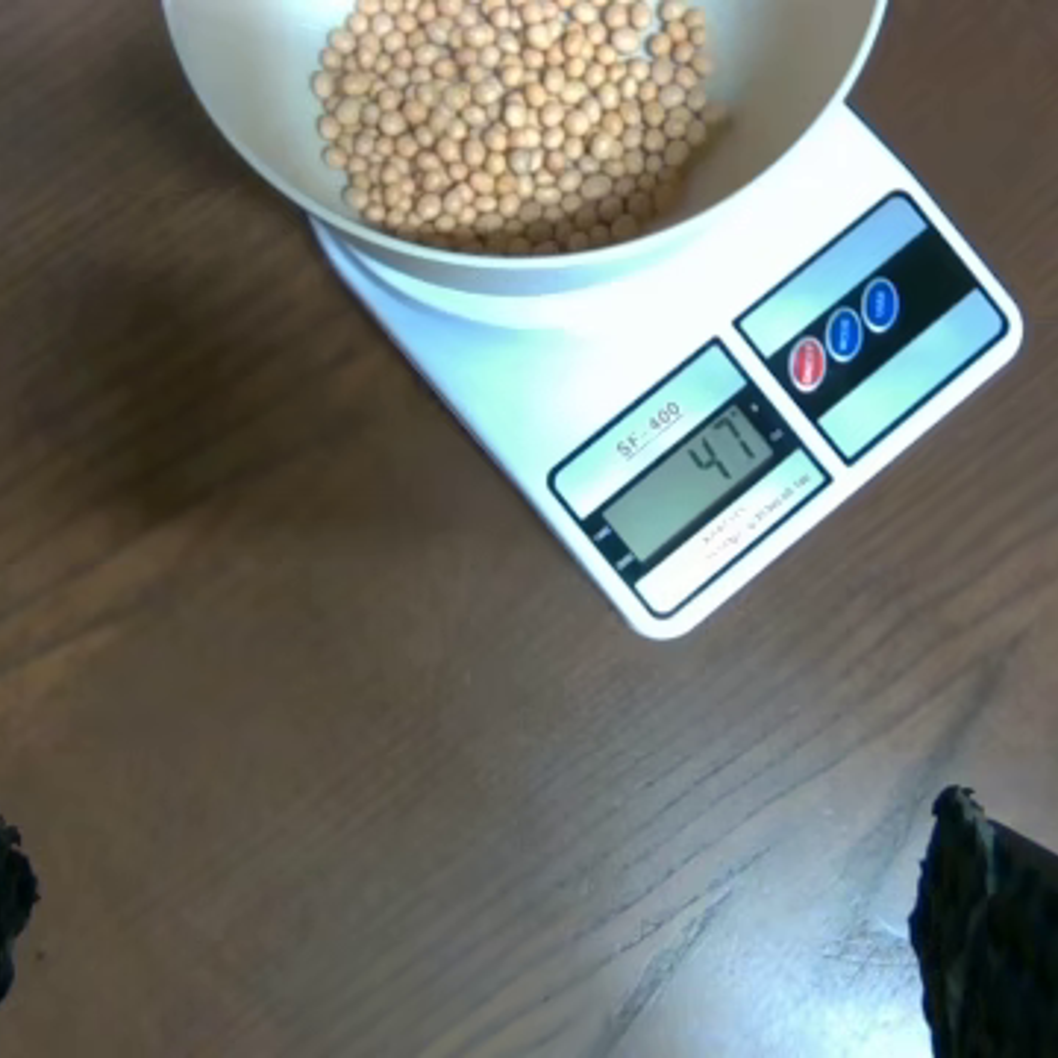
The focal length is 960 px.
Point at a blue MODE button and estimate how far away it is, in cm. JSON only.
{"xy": [877, 295], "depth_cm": 28.9}
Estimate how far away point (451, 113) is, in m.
0.273
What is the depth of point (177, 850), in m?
0.293
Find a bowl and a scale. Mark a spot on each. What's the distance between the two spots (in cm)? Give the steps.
Bowl: pixel (768, 74), depth ≈ 24.4 cm
Scale: pixel (689, 398), depth ≈ 28.6 cm
Gap across the image ≈ 7.9 cm
Depth gap = 28.6 - 24.4 = 4.2 cm
Total distance = sqrt(gap across the image^2 + depth gap^2) = sqrt(7.9^2 + 4.2^2) = 8.9 cm
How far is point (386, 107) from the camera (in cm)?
27.2
